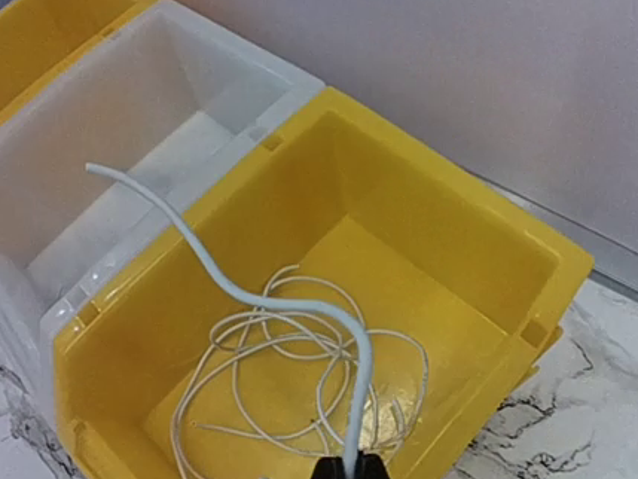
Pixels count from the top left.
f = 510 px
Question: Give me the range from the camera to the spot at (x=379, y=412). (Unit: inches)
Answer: About 8.2 inches from the camera.

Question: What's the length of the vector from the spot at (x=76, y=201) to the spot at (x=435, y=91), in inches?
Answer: Around 8.0 inches.

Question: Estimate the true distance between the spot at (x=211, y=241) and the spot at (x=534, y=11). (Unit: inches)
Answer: approx 5.8 inches

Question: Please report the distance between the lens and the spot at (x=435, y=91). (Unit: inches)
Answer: 9.2 inches.

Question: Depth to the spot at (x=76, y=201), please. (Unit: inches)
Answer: Its depth is about 10.6 inches.

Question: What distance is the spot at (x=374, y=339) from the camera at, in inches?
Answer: I'd say 8.8 inches.

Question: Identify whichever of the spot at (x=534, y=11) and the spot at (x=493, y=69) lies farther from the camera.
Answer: It's the spot at (x=493, y=69).

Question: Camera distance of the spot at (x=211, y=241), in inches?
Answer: I'd say 7.2 inches.

